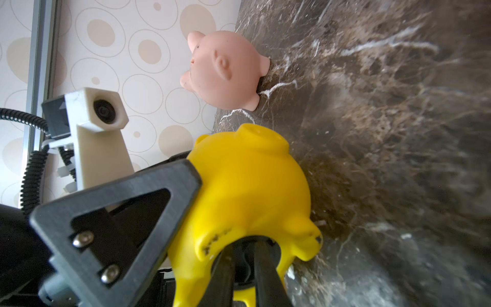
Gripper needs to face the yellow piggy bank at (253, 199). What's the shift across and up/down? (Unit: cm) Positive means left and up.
[-0.4, 2.8]
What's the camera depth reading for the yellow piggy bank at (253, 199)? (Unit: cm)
8.8
